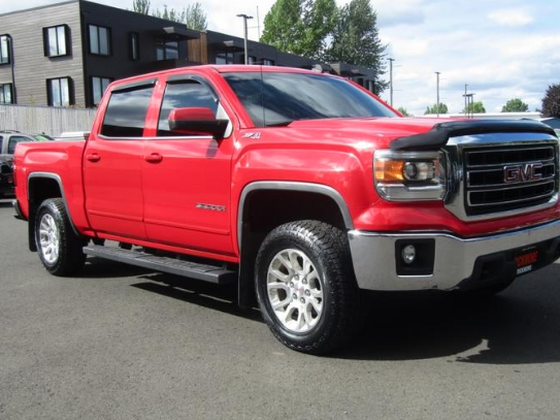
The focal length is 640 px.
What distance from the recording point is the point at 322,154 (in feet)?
13.2

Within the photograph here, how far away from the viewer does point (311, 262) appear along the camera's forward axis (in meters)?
4.11

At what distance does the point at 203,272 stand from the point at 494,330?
7.12 feet

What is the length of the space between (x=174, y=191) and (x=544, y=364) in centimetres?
296

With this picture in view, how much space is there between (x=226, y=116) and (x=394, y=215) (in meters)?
1.70

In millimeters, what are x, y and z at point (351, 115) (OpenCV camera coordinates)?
(571, -761, 5132)

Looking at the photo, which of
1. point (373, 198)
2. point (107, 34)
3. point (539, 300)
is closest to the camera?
point (373, 198)

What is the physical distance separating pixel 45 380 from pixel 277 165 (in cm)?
195

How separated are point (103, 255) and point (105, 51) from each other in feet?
114

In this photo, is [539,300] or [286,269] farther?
[539,300]

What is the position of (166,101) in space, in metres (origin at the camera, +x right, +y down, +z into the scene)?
(-0.97, -0.92, 5.50)

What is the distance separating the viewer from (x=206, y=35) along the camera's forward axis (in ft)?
153

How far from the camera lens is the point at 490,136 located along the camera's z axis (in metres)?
4.04

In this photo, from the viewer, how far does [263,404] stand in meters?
3.50

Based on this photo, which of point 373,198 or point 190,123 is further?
point 190,123

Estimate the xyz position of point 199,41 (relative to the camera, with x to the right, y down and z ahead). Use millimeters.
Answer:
(-5792, -12116, 46399)

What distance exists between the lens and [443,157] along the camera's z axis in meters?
3.81

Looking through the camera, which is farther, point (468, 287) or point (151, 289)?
point (151, 289)

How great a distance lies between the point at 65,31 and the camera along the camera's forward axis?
36616mm

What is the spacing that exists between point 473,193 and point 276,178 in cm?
126

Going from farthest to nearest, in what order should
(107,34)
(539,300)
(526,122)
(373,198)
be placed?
(107,34) → (539,300) → (526,122) → (373,198)

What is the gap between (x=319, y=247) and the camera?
4.02 metres

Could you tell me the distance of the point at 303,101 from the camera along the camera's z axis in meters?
5.05
